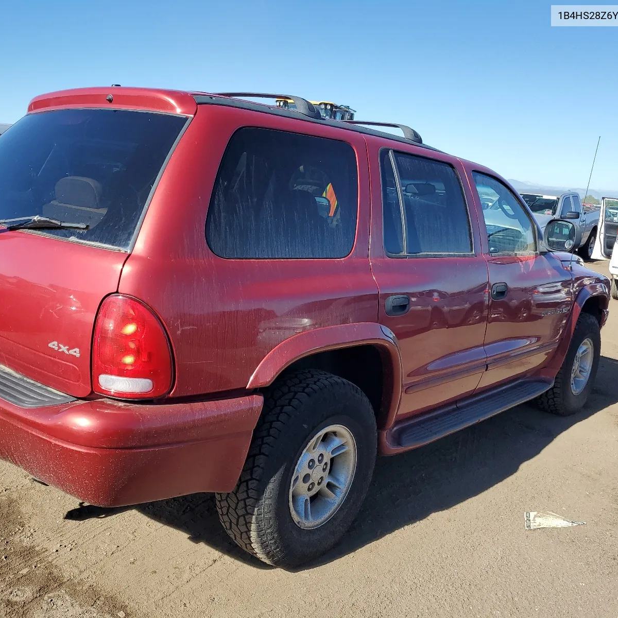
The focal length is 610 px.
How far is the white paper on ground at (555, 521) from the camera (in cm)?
328.5
